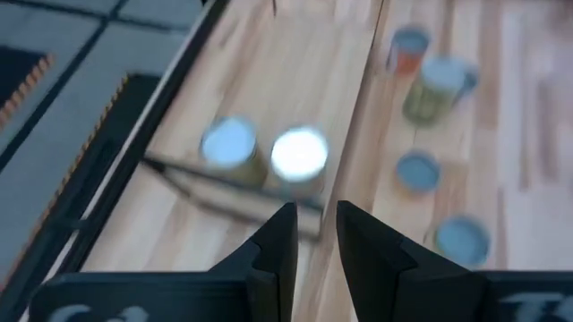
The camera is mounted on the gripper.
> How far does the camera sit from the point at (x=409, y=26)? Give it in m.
0.599
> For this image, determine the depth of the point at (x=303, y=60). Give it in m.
0.531
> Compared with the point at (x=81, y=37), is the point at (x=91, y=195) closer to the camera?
yes
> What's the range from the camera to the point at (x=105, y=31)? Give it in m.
1.869
